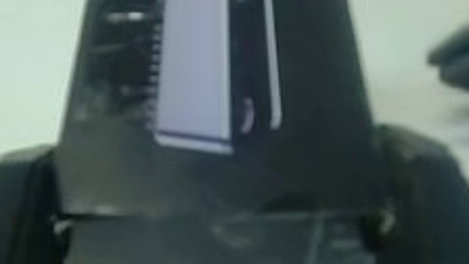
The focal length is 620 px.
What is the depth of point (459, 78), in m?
0.24
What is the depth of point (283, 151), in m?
0.10
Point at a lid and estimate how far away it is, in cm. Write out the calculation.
Pixel: (214, 40)
Endpoints: (80, 40), (354, 40)
Span in pixels = 354 - 80 = 274 px
Physical span: about 5.1 cm
Distance = focal length * physical span / span in pixels = 620 * 5.1 / 274 = 11.5 cm
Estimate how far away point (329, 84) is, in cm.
10.8
